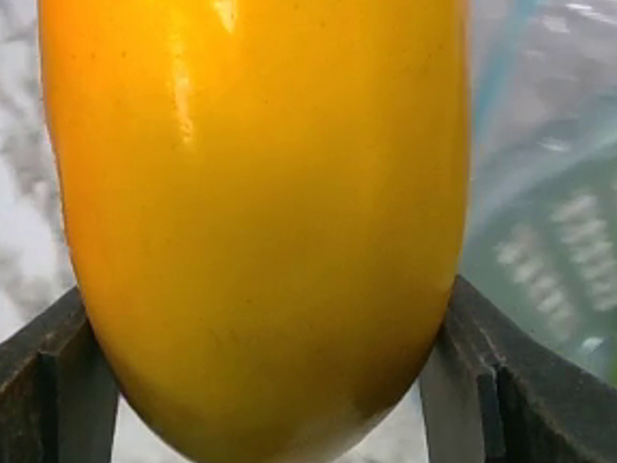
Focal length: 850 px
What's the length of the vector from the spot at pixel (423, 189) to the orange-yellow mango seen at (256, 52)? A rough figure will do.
roughly 0.03 meters
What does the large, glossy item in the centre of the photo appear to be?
A mango
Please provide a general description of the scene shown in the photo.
A glossy orange-yellow fruit resembling a mango fills the centre of the view, with dark gripper fingers on either side of its lower end. Clear plastic with a blue strip and a translucent greenish item are visible on the right. The background on the left is a blurred, mottled white and grey surface.
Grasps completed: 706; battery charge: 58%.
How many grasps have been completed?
A total of 706 grasps have been completed.
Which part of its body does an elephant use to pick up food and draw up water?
An elephant uses its trunk to pick up food and draw up water.
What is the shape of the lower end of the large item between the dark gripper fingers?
Smoothly rounded
